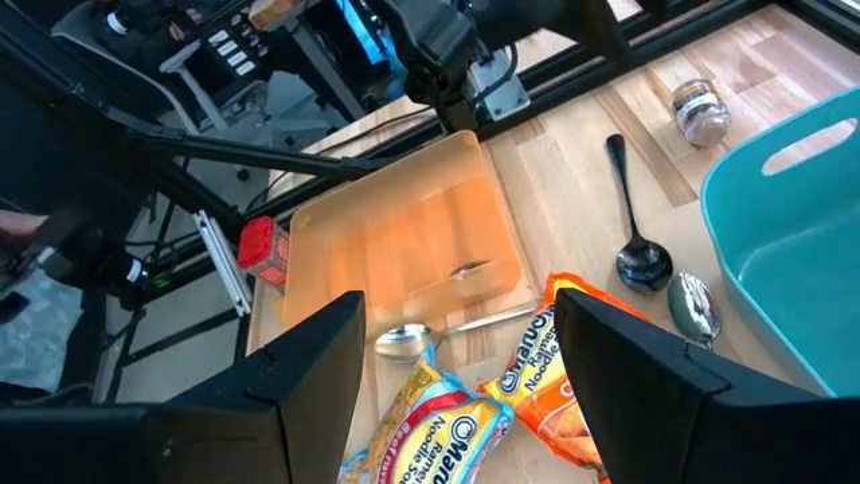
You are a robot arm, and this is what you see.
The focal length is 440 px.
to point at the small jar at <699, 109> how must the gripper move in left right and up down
24.3 cm right, 2.6 cm up
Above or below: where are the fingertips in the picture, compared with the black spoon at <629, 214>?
Below
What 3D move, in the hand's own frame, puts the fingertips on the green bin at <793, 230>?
27.4 cm right, 5.7 cm down, 22.4 cm forward
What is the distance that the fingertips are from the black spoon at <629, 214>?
Roughly 36.2 cm
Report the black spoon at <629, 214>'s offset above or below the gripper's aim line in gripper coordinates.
7.0 cm down
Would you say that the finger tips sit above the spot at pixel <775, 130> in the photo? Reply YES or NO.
NO
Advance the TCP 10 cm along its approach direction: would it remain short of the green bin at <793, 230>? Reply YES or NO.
YES
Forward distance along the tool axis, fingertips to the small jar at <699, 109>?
Roughly 32.7 cm
